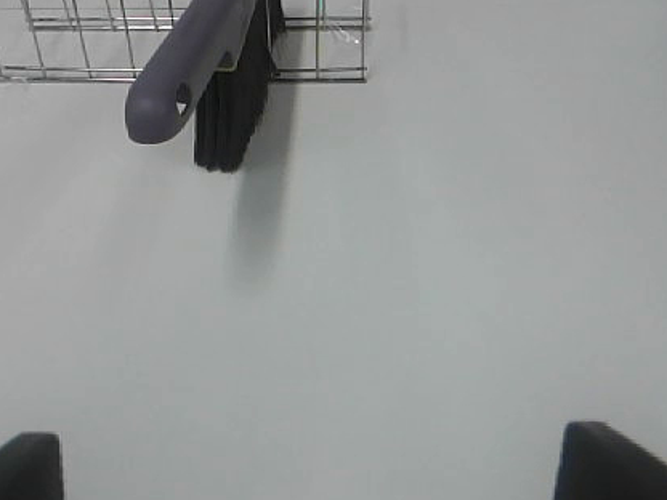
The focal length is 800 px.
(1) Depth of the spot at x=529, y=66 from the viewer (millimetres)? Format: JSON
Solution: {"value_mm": 660}
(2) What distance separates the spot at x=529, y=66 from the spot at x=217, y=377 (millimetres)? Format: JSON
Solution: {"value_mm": 381}
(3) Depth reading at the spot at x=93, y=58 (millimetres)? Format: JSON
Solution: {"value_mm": 678}
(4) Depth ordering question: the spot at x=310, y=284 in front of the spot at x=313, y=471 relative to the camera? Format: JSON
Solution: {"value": false}
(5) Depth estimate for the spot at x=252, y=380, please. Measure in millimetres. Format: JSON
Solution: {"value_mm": 440}
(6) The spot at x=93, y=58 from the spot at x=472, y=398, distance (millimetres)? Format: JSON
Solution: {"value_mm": 442}
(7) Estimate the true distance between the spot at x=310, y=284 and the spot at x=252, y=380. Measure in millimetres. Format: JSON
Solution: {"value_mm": 79}
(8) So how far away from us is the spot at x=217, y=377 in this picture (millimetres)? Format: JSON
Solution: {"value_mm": 442}
